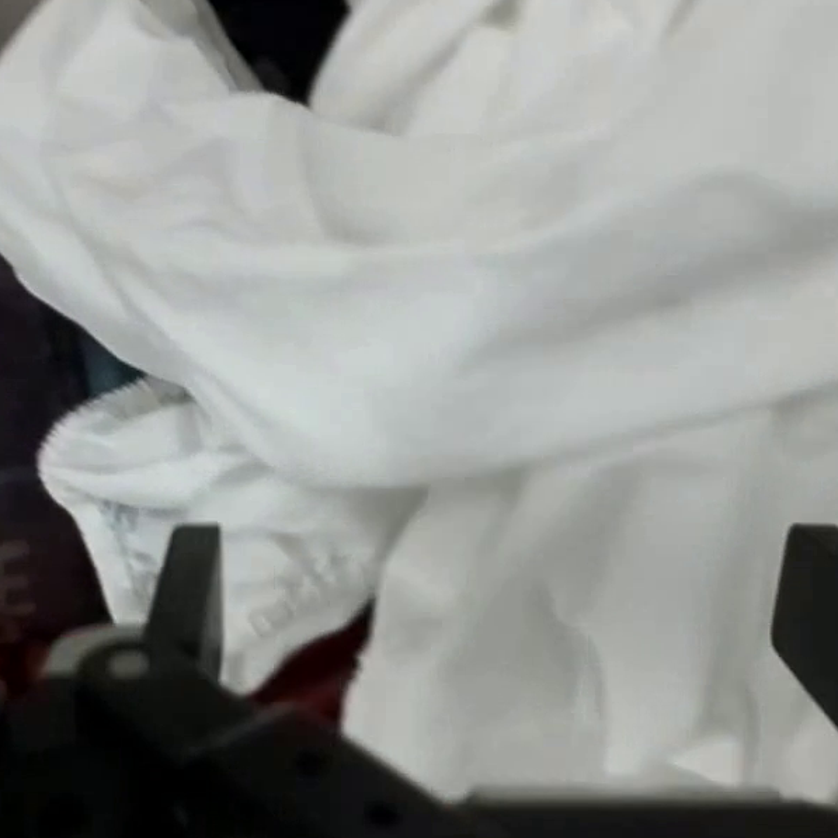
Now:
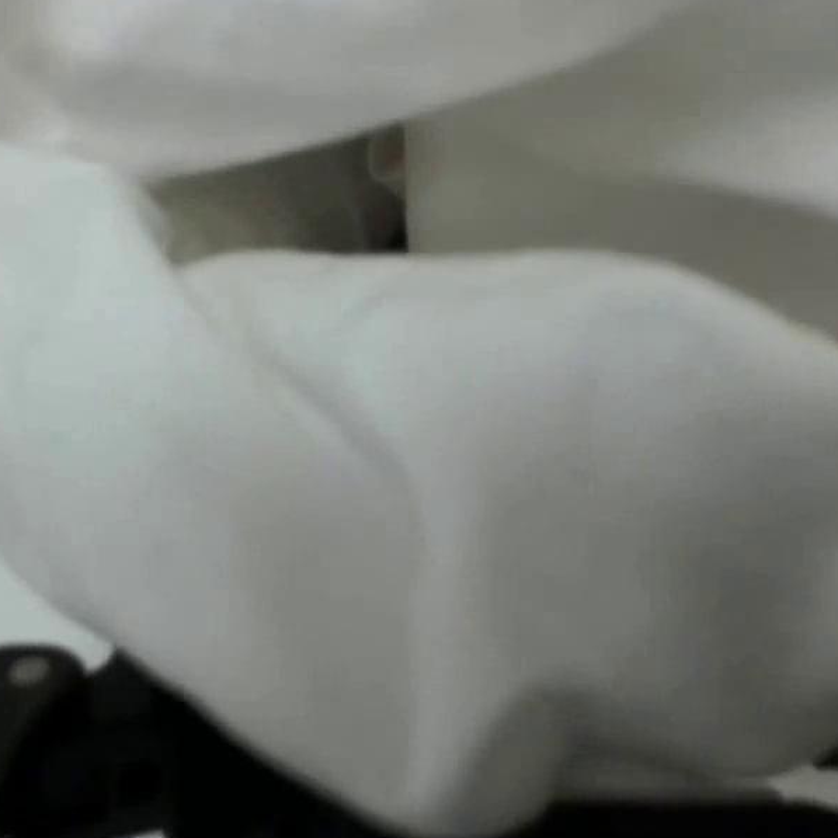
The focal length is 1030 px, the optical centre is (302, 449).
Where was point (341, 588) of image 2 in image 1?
out of view
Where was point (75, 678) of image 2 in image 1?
on the gripper
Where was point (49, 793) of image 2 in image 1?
on the gripper
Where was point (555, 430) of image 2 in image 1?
out of view
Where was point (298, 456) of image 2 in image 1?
out of view
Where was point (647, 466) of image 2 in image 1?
out of view
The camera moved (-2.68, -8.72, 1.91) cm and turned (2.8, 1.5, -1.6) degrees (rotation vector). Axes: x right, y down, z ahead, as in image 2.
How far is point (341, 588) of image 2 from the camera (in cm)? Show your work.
Same point in image 1: out of view, so can't triangulate
Estimated depth ≈ 10.7 cm
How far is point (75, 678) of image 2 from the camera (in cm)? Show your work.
Same point in image 1: it moves with the camera, so can't triangulate
Estimated depth ≈ 11.1 cm
